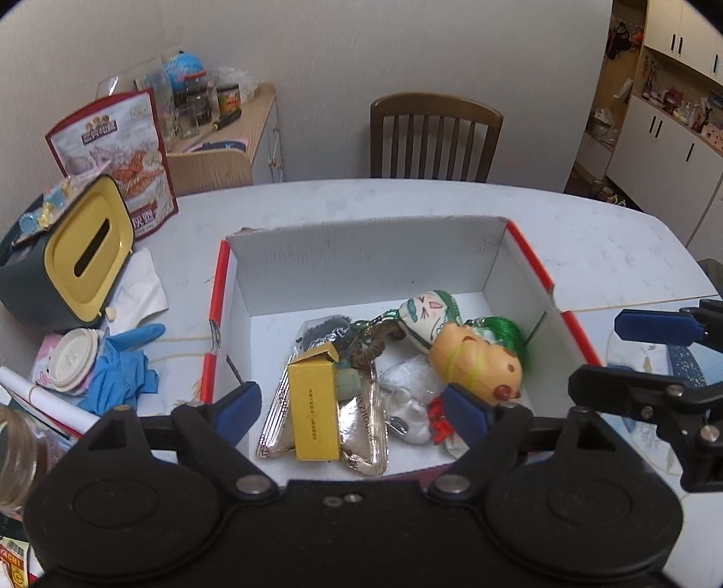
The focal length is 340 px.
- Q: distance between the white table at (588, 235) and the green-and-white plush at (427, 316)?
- 0.430m
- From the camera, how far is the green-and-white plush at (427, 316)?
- 0.283m
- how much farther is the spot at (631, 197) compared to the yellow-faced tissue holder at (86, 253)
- 1.508m
